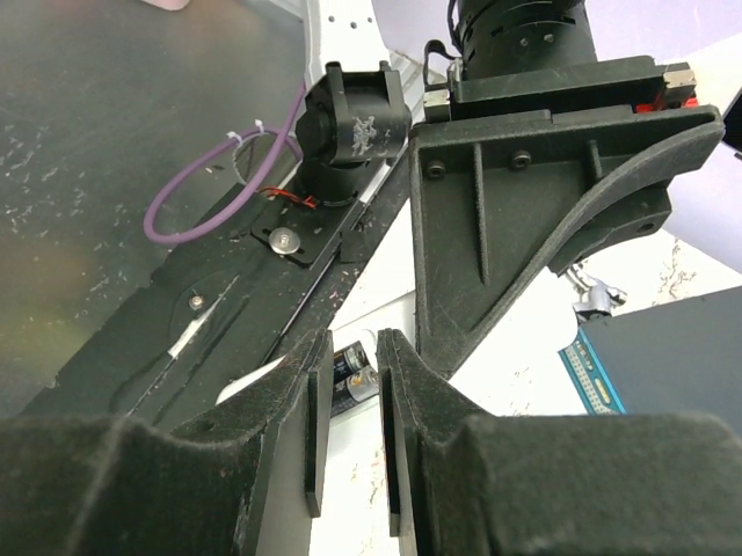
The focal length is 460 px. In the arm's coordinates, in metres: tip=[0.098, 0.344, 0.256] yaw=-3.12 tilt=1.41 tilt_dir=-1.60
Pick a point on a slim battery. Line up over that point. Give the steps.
Slim battery: pixel (359, 387)
Spot straight below the gripper: (343, 359)
Offset right in the picture: about 0.007 m
Offset up in the picture: about -0.009 m
Picture right, in the arm's axes = (cos(yaw), sin(yaw)) = (cos(-3.12), sin(-3.12)) = (-1.000, -0.022)
Picture up, in the arm's axes = (-sin(yaw), cos(yaw)) = (0.022, -1.000)
Move = offset right * picture right + offset up * picture up = 0.007 * (-1.000, -0.022) + (-0.009) * (0.022, -1.000) = (-0.007, 0.009) m
Goal = tip + move = (0.098, 0.344) + (-0.007, 0.009) = (0.091, 0.353) m
Length of the move = sqrt((-0.007)^2 + 0.009^2) = 0.011 m
Lined up before the move (within 0.02 m)? 0.011 < 0.02, so yes
